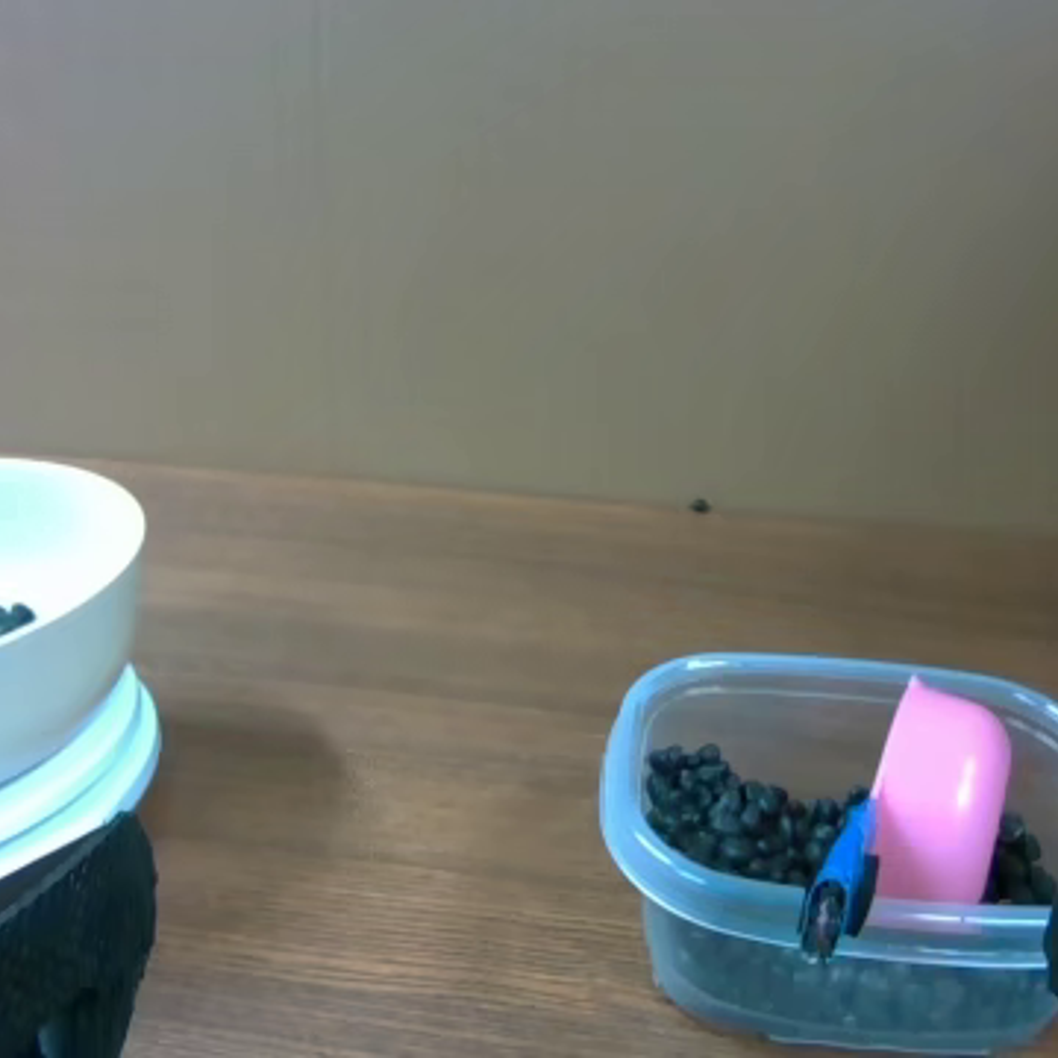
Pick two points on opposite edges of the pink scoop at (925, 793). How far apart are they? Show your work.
Actual span ≈ 3.6 cm
Opposite edges: (878, 783), (1001, 810)
Apparent span = √((1001 - 878)² + (810 - 783)²) = 126 px
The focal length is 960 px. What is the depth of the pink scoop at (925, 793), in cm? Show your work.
Depth = focal length · actual span / apparent span = 960 · 3.6 / 126 = 27.4 cm
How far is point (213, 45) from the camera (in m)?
0.535
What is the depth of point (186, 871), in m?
0.330
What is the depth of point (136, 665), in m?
0.437
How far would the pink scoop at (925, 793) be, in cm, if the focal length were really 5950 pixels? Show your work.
Depth = focal length · actual span / apparent span = 5950 · 3.6 / 126 = 170.0 cm
